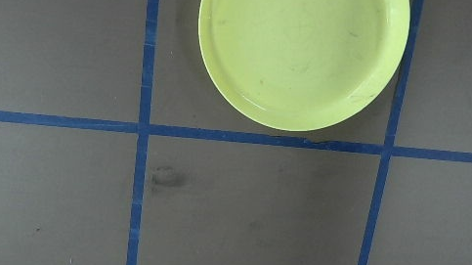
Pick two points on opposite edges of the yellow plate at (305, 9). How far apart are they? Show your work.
True size ≈ 18.5 cm
Edge pixels: (198, 20), (408, 20)
Size in pixels = 408 - 198 = 210 px
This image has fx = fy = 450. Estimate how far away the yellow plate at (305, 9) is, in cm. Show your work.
Depth = focal length × true size / size in pixels = 450 × 18.5 / 210 = 39.6 cm
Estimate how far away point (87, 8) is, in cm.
39.0
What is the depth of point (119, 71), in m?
0.405
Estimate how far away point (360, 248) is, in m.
0.467
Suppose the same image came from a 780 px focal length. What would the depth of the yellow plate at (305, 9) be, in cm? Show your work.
Depth = focal length × true size / size in pixels = 780 × 18.5 / 210 = 68.7 cm
